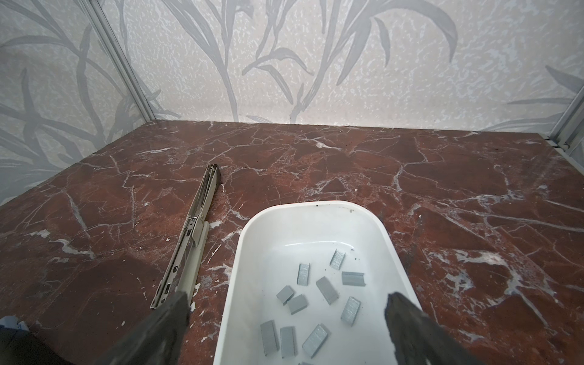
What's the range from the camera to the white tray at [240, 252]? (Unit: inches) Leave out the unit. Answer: 8.8
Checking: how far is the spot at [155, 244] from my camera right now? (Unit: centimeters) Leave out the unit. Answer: 33.4
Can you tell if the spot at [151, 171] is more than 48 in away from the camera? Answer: No.
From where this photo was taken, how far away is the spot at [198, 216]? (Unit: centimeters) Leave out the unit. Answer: 33.0
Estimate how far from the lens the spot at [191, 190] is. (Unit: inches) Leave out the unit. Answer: 16.9
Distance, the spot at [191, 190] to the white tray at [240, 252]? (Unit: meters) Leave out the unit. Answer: 0.259
